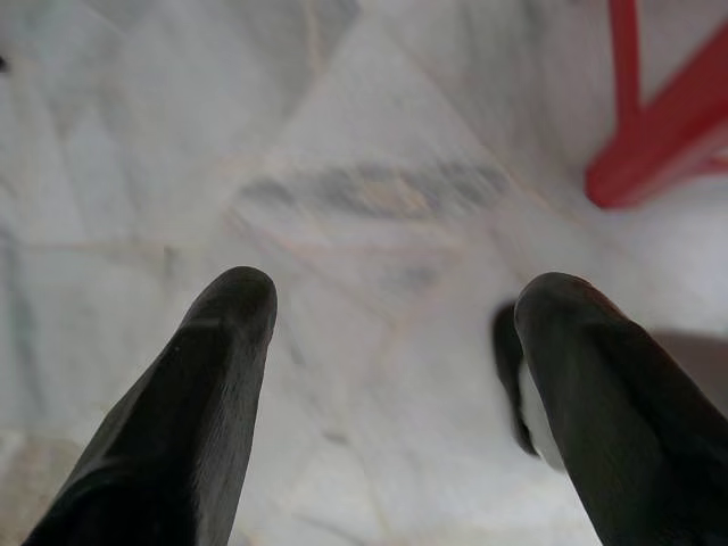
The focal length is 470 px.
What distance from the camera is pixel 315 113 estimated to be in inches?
27.47

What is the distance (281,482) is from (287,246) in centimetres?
34.7

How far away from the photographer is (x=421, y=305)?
65.0 centimetres

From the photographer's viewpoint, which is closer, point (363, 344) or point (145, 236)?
point (363, 344)

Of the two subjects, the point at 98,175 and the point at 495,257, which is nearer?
the point at 495,257

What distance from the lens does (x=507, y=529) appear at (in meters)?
0.613

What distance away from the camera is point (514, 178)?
2.067 ft

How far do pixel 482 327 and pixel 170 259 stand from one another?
1.701ft

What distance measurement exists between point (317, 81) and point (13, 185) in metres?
0.627

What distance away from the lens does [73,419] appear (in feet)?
2.717

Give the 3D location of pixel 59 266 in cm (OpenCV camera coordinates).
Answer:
(-56.6, -1.1, 84.3)

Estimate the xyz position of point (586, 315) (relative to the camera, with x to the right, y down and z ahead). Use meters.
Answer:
(0.039, 0.008, 0.081)

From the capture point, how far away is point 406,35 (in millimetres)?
664

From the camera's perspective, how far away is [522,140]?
0.630 meters

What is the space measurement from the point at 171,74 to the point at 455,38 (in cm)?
51.0

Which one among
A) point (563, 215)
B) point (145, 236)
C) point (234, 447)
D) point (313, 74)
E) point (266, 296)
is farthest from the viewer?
point (145, 236)

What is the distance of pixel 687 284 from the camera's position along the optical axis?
0.583 metres

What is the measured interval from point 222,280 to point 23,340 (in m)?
0.976

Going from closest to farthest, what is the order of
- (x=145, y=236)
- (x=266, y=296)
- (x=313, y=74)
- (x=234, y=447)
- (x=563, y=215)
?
(x=234, y=447) → (x=266, y=296) → (x=563, y=215) → (x=313, y=74) → (x=145, y=236)

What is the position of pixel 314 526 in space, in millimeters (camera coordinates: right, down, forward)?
(-77, 363, 660)

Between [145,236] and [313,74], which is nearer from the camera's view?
[313,74]

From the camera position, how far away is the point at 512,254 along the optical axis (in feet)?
2.058

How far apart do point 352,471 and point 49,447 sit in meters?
0.583
